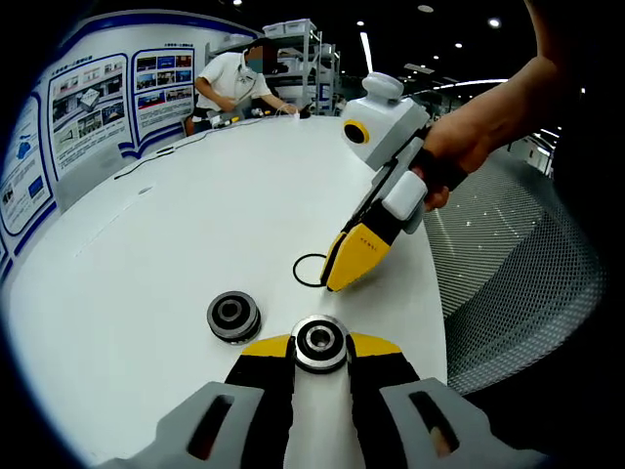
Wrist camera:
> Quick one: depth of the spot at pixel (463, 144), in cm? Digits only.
14.2
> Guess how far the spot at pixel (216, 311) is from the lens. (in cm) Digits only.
14.1
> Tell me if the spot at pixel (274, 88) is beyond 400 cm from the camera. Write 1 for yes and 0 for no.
0
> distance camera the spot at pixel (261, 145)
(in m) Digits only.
0.613
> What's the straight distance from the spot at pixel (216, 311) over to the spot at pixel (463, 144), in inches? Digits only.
10.2
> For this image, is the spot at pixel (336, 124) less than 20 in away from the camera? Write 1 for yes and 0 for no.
0
